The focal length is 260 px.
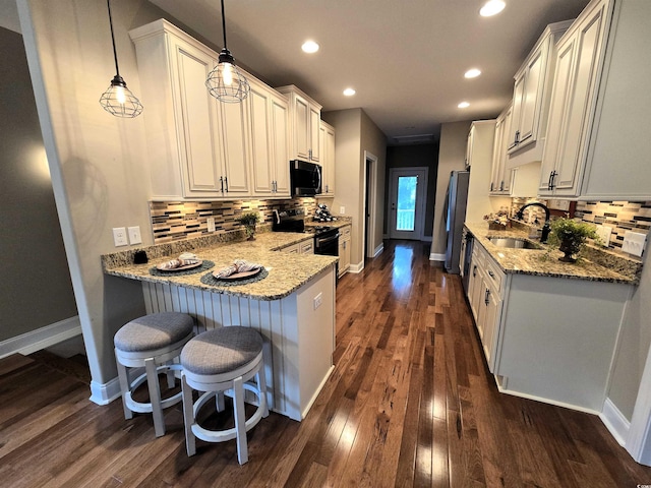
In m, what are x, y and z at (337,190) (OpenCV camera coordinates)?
(0.22, -0.99, 4.83)

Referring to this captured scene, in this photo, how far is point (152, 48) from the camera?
5.99 ft

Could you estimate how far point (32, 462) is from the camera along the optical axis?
1423 millimetres

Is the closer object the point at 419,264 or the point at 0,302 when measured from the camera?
the point at 0,302

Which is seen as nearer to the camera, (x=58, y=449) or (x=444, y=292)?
(x=58, y=449)

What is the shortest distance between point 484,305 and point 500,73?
2709mm

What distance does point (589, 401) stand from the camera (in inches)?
67.8

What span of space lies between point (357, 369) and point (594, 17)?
2.76m

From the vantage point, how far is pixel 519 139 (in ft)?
8.36

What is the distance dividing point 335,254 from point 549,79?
2.92 metres

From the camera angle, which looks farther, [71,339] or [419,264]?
[419,264]

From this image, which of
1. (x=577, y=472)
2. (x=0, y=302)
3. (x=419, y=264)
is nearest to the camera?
(x=577, y=472)

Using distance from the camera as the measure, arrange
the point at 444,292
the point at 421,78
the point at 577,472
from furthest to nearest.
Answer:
the point at 444,292 > the point at 421,78 > the point at 577,472

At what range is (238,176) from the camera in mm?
2488

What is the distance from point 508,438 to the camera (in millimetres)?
1564

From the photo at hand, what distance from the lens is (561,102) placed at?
1815 millimetres

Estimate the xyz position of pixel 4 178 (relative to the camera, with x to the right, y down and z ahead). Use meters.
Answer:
(-2.79, -0.57, 2.27)

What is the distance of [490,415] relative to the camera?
1.73 meters

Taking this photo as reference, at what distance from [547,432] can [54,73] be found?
11.8 ft

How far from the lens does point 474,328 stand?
2.85 meters

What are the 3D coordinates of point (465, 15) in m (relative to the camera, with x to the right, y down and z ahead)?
(1.11, -1.81, 2.07)

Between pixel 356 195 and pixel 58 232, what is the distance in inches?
154

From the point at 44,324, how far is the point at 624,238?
4820mm
